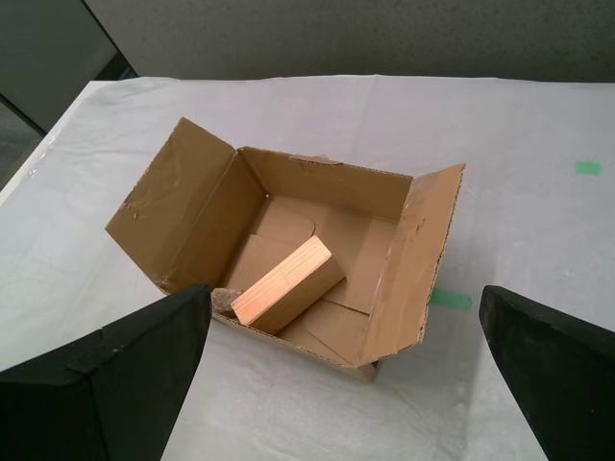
Checking: how far is the spot at pixel (373,85) from my camera right now?
(A) 102 centimeters
(B) 39 centimeters
(C) 63 centimeters
Answer:
C
how far away is the spot at pixel (354,358) from the camera in this shot
(A) 19 centimeters
(B) 41 centimeters
Answer:
B
Depth estimate for the spot at pixel (572,169), please.
(A) 28 centimeters
(B) 47 centimeters
Answer:
B
ok so the spot at pixel (432,369) and the spot at pixel (244,185), which one is further away from the camera in this shot
(A) the spot at pixel (432,369)
(B) the spot at pixel (244,185)
Answer:
B
i need the depth for the spot at pixel (551,391)
(A) 4 centimeters
(B) 8 centimeters
Answer:
B
